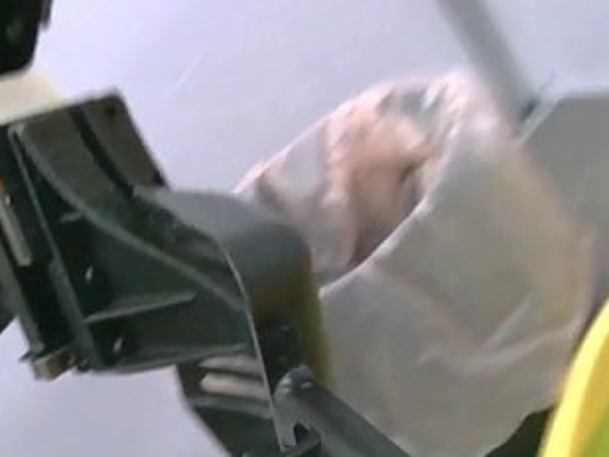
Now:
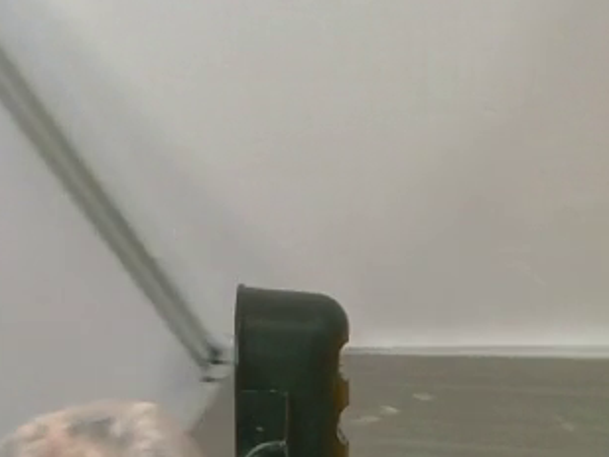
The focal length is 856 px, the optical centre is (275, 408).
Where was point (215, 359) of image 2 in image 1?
[530, 111]
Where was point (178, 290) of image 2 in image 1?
[497, 30]
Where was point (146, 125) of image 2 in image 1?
out of view
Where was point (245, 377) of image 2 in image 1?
moved
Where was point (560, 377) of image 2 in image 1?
out of view
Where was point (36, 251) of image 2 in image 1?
out of view
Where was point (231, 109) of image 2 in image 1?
out of view
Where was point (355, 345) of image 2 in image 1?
out of view
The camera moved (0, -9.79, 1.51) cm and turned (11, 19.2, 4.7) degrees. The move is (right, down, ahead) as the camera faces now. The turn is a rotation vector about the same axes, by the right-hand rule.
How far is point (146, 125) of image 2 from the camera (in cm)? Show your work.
Same point in image 1: out of view, so can't triangulate
Estimated depth: about 84.6 cm
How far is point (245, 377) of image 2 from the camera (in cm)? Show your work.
Same point in image 1: it moved, so can't triangulate
Estimated depth: about 19.2 cm
